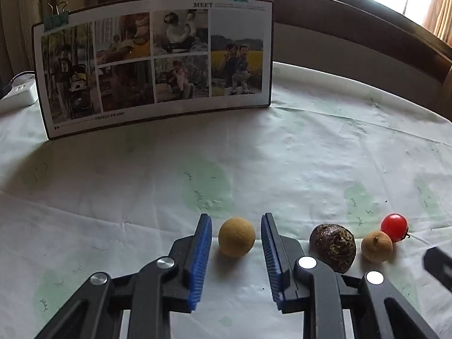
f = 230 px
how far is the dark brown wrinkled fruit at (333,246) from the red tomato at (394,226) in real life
approx. 74 mm
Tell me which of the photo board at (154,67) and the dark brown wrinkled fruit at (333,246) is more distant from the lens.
the photo board
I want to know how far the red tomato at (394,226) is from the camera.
approx. 158 mm
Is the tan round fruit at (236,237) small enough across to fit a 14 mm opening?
no
